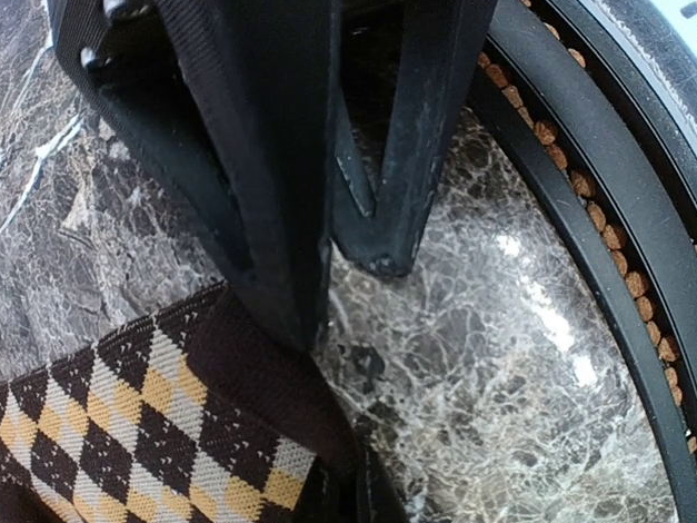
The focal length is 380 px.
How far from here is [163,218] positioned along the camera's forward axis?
0.352 ft

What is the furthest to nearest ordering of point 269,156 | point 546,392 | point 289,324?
1. point 546,392
2. point 289,324
3. point 269,156

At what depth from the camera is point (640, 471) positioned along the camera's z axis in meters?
0.082

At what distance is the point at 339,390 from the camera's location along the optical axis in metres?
0.097

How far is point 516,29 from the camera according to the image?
3.69 inches

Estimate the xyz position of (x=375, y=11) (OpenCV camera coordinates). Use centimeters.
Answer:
(0.6, -5.5, 7.1)

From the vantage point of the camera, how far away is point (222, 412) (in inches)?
3.83

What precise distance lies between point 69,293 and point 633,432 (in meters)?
0.193

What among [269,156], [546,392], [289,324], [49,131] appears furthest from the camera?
[49,131]

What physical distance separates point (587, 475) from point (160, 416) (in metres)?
0.129

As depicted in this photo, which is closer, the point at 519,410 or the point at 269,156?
the point at 269,156

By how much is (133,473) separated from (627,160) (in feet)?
0.593

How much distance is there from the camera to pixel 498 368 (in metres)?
0.091

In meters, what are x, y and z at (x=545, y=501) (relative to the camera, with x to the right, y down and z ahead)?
(0.058, 0.070, 0.087)

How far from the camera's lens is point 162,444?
0.098 metres

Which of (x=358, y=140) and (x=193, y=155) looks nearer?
(x=193, y=155)

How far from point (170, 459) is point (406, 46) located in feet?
0.411

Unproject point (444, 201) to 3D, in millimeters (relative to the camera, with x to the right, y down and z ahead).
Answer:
(25, -15, 96)

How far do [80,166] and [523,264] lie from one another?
151 millimetres

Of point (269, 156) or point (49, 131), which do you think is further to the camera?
point (49, 131)

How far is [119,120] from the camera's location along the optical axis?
5.9 cm

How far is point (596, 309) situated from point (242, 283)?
0.293 ft

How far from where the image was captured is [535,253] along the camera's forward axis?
0.300 feet
